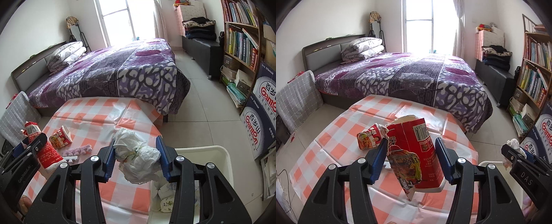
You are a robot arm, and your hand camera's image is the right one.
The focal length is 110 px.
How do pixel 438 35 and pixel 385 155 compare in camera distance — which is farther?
pixel 438 35

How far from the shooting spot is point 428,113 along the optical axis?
0.45 m

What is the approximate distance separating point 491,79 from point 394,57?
1.37m

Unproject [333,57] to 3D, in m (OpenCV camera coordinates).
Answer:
(-1.326, -0.970, 1.244)

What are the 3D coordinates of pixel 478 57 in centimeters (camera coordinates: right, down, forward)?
(129.9, -109.6, 154.2)

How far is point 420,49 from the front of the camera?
2265 millimetres

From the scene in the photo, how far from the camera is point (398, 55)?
144.1cm

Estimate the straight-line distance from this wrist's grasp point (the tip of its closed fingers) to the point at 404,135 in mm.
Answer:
35

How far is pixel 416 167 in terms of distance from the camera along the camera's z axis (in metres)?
0.10

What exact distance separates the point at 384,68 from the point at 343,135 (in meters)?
0.58

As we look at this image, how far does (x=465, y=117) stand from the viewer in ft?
1.55

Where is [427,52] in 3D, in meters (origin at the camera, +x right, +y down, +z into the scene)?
(0.375, -1.510, 2.248)

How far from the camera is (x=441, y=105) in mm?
507

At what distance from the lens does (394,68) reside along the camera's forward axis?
693 mm

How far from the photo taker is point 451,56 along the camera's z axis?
56.51 inches

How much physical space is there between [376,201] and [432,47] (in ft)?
8.80

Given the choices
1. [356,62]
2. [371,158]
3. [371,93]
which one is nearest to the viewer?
[371,158]

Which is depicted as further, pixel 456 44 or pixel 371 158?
pixel 456 44

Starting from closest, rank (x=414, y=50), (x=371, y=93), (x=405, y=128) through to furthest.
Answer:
(x=405, y=128) < (x=371, y=93) < (x=414, y=50)

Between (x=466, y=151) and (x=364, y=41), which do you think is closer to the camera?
(x=466, y=151)

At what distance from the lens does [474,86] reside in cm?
49.1

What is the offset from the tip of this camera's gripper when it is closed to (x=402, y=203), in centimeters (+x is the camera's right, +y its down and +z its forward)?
(-2.1, 17.9, 5.5)

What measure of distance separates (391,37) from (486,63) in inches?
87.87

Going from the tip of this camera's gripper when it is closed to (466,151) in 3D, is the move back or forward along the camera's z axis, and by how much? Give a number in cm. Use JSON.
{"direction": "forward", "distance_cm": 16.5}

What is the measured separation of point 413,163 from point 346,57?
197.9cm

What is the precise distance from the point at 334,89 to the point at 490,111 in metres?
1.21

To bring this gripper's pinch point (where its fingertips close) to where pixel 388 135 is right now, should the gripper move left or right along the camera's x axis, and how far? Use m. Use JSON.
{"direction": "left", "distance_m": 0.023}
